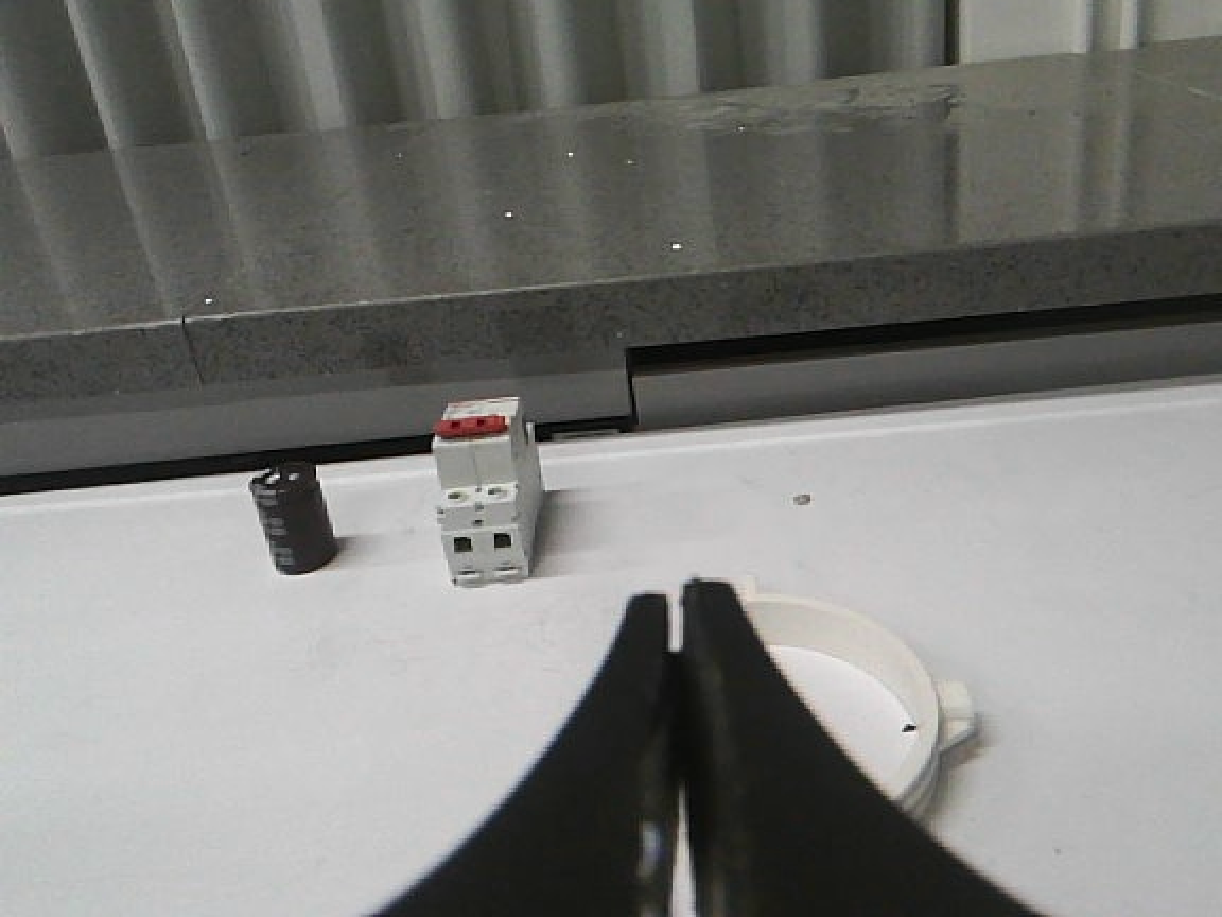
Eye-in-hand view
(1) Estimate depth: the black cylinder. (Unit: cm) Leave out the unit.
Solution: 48.6
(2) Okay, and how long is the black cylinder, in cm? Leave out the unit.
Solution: 5.3
